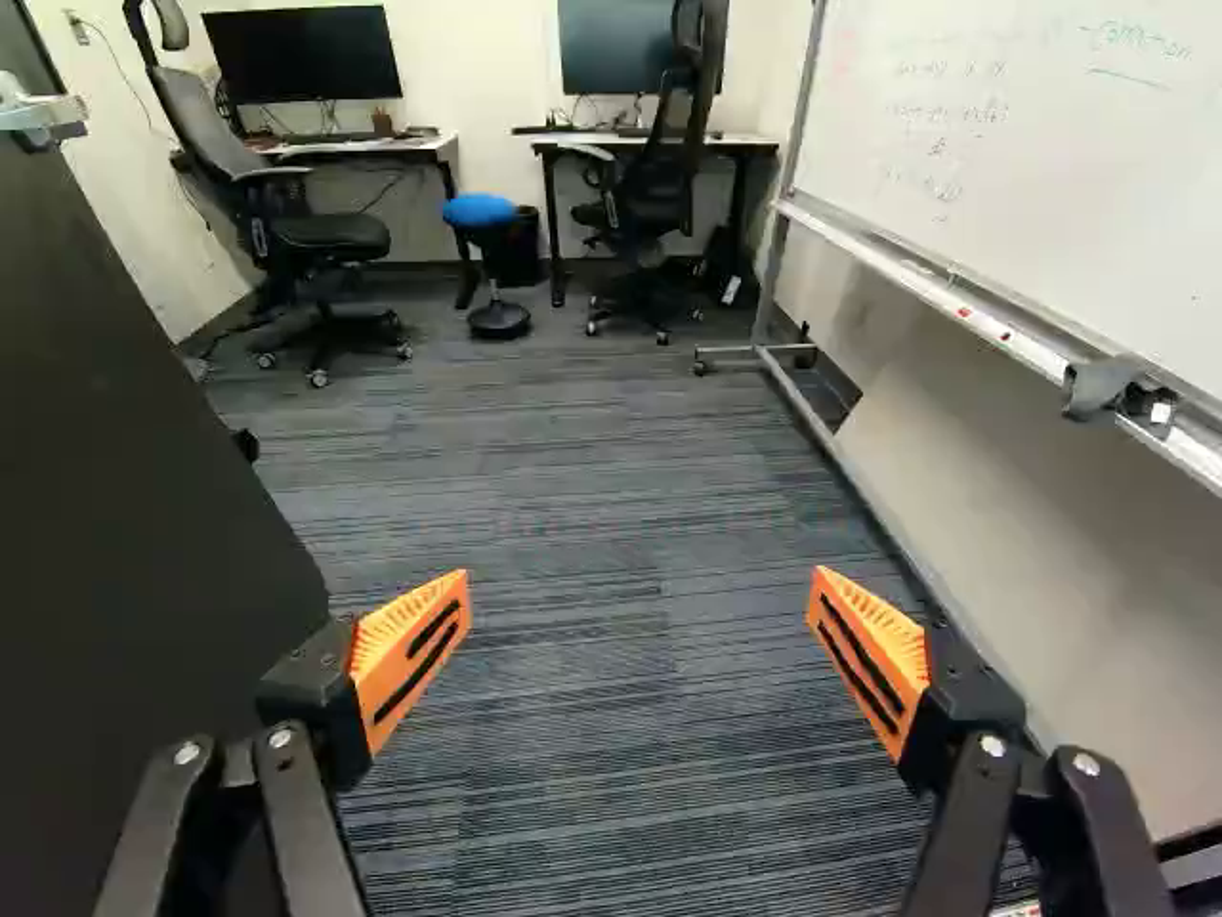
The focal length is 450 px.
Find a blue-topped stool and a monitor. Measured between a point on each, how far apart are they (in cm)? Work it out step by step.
Blue-topped stool: pixel (485, 218), depth ≈ 191.0 cm
Monitor: pixel (325, 52), depth ≈ 207.2 cm
Difference across the image ≈ 122.4 cm
Depth difference = 207.2 - 191.0 = 16.2 cm
Total distance = sqrt(difference across the image^2 + depth difference^2) = sqrt(122.4^2 + 16.2^2) = 123.5 cm
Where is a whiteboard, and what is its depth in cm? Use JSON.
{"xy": [1033, 142], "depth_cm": 75.6}
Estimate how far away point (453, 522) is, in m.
1.368
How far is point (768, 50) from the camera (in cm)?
232.3
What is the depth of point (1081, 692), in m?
0.835
